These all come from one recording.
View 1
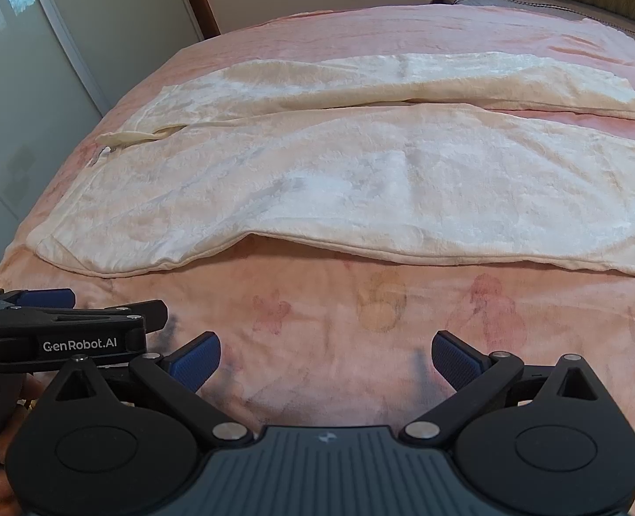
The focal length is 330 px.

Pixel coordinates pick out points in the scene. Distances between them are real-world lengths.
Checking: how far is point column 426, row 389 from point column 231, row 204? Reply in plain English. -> Roughly 214 mm.
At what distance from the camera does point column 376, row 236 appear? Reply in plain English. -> Roughly 206 mm from the viewpoint.
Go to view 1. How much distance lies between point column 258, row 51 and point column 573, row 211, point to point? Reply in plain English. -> 593 mm or so.
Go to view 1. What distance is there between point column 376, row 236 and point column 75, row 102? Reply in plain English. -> Best guess: 1101 mm.
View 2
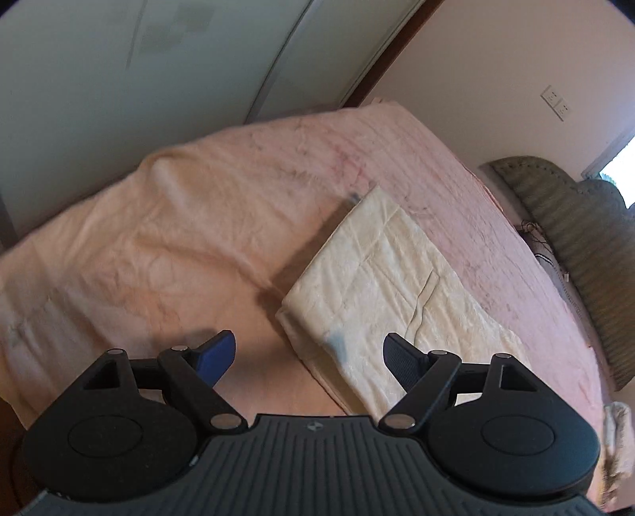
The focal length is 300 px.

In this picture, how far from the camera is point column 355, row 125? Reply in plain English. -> It's about 427 mm away.
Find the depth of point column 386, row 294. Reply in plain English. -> Looks like 258 mm.
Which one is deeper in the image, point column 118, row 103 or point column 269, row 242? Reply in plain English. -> Point column 118, row 103, by depth.
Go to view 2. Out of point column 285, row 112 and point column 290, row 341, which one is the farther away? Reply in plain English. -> Point column 285, row 112 is the farther one.
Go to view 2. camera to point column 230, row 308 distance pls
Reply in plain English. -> Depth: 184 mm.
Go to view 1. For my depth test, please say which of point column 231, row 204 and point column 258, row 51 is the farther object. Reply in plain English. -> Probably point column 258, row 51.
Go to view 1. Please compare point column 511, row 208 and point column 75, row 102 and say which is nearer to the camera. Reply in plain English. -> Pretty sure it's point column 511, row 208.
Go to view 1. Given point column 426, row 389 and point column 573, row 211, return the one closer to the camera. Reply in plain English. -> It looks like point column 426, row 389 is nearer.
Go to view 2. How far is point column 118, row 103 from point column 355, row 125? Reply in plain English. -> 459 mm or so.
